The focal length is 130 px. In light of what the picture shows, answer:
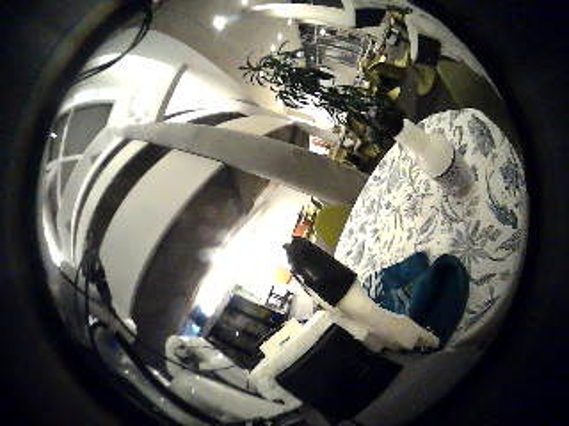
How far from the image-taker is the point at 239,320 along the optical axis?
284.7cm

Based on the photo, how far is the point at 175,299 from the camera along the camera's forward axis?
183.0 cm

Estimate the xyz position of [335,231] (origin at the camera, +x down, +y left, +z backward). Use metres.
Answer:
(0.240, -0.567, -1.395)

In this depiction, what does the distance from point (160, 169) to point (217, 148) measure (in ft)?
3.641

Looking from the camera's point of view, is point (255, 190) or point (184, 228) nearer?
point (184, 228)

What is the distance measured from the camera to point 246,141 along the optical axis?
1.847 m

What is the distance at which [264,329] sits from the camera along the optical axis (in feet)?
9.381

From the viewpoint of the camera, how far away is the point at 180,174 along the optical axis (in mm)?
1760

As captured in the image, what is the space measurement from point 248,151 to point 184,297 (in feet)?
10.376

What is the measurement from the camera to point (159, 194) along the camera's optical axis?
59.67 inches

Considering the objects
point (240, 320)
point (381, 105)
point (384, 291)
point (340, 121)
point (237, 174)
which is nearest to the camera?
point (384, 291)

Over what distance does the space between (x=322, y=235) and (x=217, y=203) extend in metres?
1.783

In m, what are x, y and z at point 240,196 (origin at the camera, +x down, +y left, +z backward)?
(-0.287, 0.893, -2.831)

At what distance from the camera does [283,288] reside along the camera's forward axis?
4.356 m

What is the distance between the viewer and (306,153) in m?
1.734

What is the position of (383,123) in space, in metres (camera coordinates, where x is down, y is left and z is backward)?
(-0.934, -1.087, -1.076)

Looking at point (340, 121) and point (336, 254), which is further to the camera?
point (340, 121)

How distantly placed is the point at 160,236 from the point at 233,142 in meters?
1.667

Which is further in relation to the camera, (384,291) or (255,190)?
(255,190)

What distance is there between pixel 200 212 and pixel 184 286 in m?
1.646

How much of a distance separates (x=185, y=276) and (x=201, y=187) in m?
1.725

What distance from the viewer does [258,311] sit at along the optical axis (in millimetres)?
3245

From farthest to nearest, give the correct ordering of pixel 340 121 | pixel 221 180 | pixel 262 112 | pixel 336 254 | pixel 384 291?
pixel 262 112 > pixel 221 180 > pixel 340 121 > pixel 336 254 > pixel 384 291
